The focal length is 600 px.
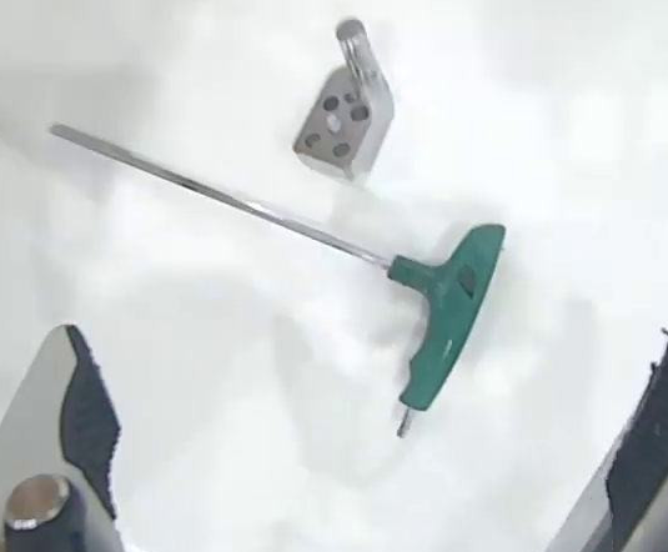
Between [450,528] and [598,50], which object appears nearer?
[598,50]

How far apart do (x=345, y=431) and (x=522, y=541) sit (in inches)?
3.53

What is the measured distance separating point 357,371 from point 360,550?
8.2 centimetres

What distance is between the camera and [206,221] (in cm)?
25.0

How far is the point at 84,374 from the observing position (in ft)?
0.350

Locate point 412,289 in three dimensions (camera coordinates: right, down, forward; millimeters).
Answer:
(30, 5, 236)

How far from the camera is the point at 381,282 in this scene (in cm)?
23.8

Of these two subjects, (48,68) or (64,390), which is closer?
(64,390)

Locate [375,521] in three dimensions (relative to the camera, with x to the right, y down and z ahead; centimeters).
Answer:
(1.6, 10.6, 25.3)

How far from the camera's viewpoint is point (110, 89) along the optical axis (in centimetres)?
25.0

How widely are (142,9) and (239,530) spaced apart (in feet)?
0.732

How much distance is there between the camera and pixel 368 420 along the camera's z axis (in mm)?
248

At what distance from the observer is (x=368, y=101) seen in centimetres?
21.2

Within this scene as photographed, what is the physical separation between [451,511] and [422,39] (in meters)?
0.192

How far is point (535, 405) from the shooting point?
232 mm

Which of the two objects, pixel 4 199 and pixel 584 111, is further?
pixel 4 199

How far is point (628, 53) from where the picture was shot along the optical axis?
208 millimetres

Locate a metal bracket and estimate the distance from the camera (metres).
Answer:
(348,118), 0.215 metres

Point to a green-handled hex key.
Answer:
(448, 296)
